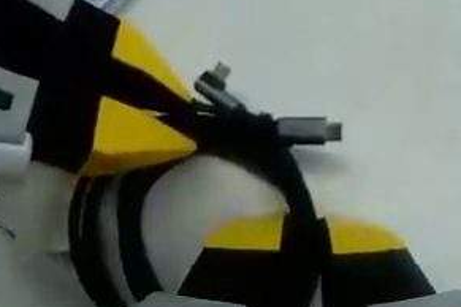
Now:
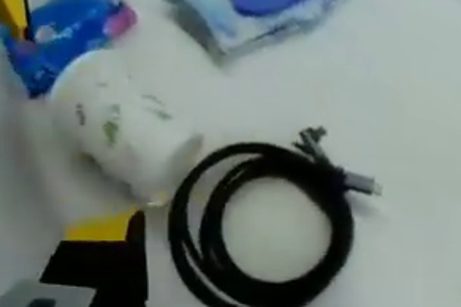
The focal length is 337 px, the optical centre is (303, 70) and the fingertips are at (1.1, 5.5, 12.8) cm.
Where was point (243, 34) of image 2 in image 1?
out of view
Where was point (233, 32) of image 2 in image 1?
out of view
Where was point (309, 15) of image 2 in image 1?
out of view
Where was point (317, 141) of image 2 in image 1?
[221, 88]
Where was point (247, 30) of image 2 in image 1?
out of view
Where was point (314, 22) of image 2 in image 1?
out of view
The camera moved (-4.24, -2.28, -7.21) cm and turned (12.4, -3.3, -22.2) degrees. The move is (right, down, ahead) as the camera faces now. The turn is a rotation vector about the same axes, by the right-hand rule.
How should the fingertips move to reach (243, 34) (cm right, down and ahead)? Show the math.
Same point in image 1: out of view, so can't triangulate
Estimated depth: about 28.4 cm
Right of the camera = (x - centre x) * depth / focal length = (243 - 303) * 28.4 / 337 = -5.1 cm
Down from the camera = (y - centre y) * depth / focal length = (34 - 70) * 28.4 / 337 = -3.0 cm
From the fingertips = (right, down, depth) - fingertips = (-5.1, -3.0, 28.4) - (1.1, 5.5, 12.8) = (-6.2, -8.5, 15.6) cm
Between the fingers? no
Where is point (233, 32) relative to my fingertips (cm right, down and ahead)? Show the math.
Same point in image 1: out of view, so can't triangulate
Estimated depth: about 28.1 cm
Right of the camera = (x - centre x) * depth / focal length = (233 - 303) * 28.1 / 337 = -5.8 cm
Down from the camera = (y - centre y) * depth / focal length = (32 - 70) * 28.1 / 337 = -3.2 cm
From the fingertips = (right, down, depth) - fingertips = (-5.8, -3.2, 28.1) - (1.1, 5.5, 12.8) = (-6.9, -8.7, 15.3) cm
Between the fingers? no
